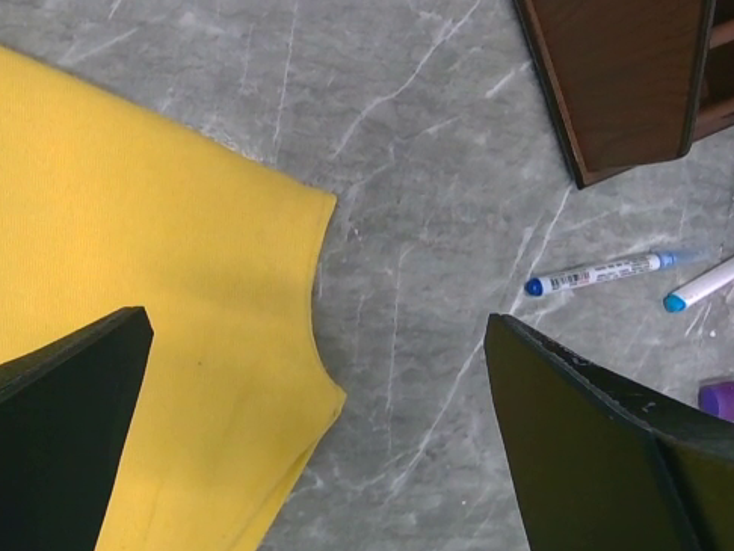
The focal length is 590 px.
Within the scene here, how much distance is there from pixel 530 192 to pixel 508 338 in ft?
0.843

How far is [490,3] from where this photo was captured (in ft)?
1.162

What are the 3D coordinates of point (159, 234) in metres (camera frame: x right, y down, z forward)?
(-0.102, -0.020, 0.285)

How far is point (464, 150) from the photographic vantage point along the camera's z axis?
0.357 metres

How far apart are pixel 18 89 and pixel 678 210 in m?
0.400

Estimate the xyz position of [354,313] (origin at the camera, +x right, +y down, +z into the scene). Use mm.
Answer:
(-8, 22, 346)

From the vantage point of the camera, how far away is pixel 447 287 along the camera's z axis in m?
0.361

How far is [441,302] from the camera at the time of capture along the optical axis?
0.361m

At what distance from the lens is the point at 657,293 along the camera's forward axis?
1.320 ft

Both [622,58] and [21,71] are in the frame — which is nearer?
[21,71]

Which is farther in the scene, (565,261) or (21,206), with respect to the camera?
(565,261)

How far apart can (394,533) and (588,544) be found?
29.7cm

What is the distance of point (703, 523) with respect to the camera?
6.3 cm

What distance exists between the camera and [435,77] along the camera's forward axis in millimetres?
349

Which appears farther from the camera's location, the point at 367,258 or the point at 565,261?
the point at 565,261

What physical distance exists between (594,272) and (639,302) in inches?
1.92

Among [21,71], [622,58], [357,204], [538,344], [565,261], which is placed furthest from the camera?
[565,261]

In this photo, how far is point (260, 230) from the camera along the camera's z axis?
294 millimetres

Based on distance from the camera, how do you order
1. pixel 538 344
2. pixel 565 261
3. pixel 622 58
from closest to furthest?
pixel 538 344 < pixel 622 58 < pixel 565 261

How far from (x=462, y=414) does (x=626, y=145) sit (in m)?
0.182

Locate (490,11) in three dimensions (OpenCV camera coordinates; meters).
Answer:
(0.074, -0.160, 0.354)

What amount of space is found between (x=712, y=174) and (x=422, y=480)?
282 millimetres

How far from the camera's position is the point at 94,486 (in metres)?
0.118
